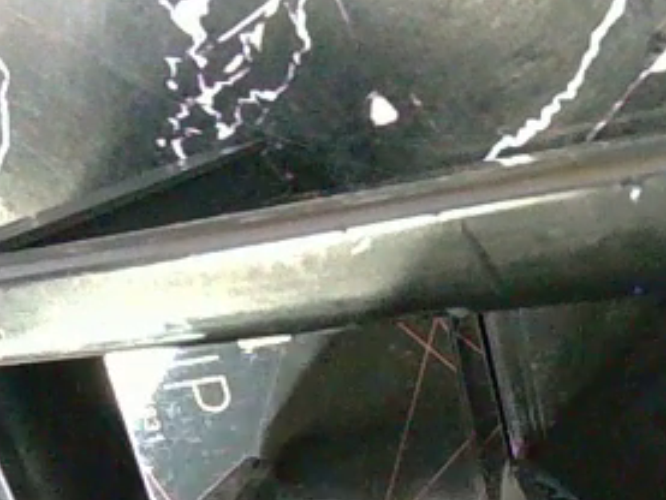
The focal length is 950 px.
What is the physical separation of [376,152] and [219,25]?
0.110 feet

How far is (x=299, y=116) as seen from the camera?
0.528ft

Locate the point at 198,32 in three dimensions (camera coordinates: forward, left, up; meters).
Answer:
(0.165, 0.022, 0.036)

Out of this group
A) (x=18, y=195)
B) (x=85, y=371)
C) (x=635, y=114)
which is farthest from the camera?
(x=18, y=195)

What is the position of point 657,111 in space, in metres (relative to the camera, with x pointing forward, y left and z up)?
(0.135, -0.047, 0.020)

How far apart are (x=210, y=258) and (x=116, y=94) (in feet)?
0.33

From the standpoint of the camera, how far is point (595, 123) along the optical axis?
0.14m

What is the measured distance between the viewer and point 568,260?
0.238 ft

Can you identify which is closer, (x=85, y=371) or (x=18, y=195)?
(x=85, y=371)

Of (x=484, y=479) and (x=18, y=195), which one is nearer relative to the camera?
(x=484, y=479)

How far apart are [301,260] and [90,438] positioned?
0.312 feet

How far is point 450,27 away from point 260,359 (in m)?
0.06

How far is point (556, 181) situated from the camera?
71mm

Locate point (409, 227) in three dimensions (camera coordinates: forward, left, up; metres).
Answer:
(0.076, -0.006, 0.002)

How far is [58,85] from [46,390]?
0.06 m

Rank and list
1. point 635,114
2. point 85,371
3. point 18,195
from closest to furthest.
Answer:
point 635,114 → point 85,371 → point 18,195

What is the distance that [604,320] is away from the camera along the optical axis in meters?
0.13

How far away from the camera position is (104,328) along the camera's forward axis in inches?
3.49

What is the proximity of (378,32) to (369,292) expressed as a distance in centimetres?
8.1

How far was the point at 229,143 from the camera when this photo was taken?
168mm

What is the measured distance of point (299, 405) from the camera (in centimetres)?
15.1

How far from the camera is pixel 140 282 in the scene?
0.09 m
